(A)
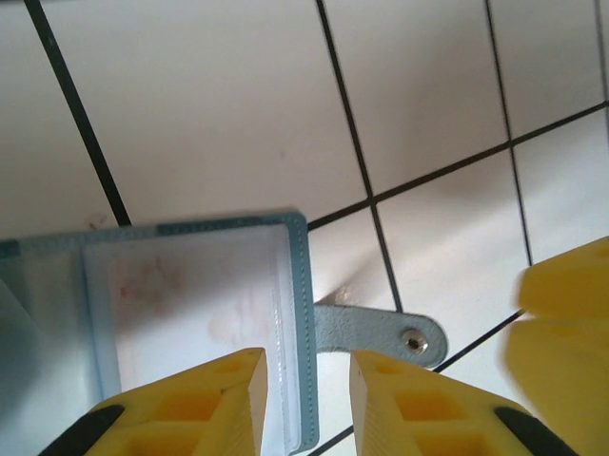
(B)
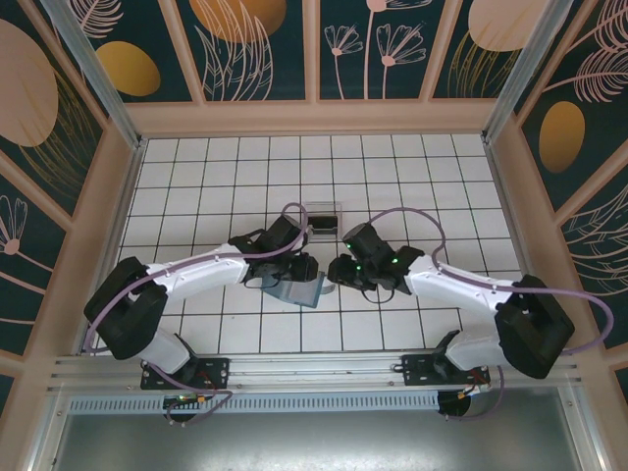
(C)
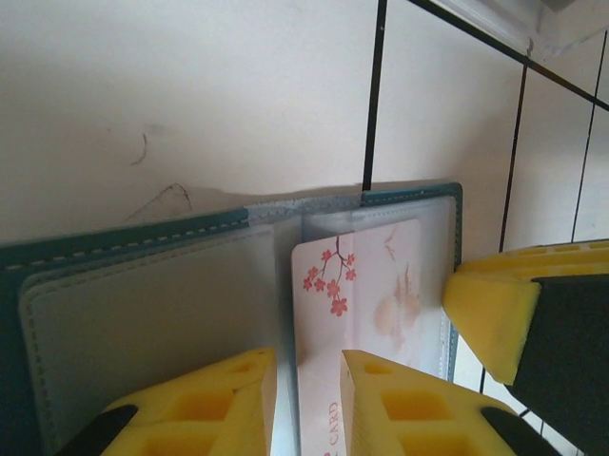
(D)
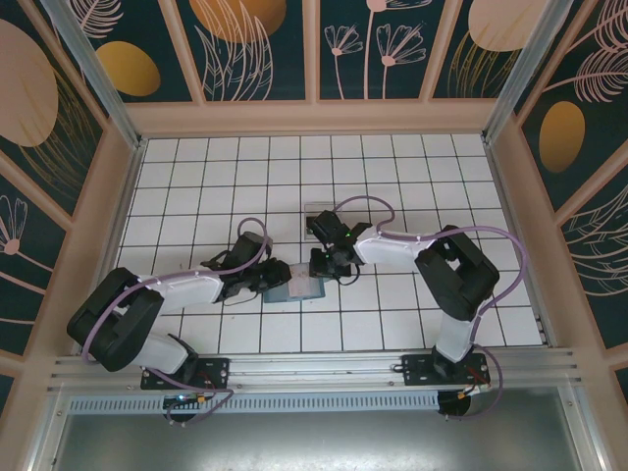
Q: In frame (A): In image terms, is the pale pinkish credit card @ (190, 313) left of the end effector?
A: yes
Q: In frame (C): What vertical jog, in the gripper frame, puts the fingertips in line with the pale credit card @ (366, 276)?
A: up by 0.2 inches
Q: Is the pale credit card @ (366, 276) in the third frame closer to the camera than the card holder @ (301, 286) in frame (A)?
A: yes
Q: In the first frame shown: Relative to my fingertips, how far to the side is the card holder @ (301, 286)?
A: left by 0.1 inches
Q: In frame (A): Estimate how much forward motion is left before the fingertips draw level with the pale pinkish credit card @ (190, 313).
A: around 1.6 inches
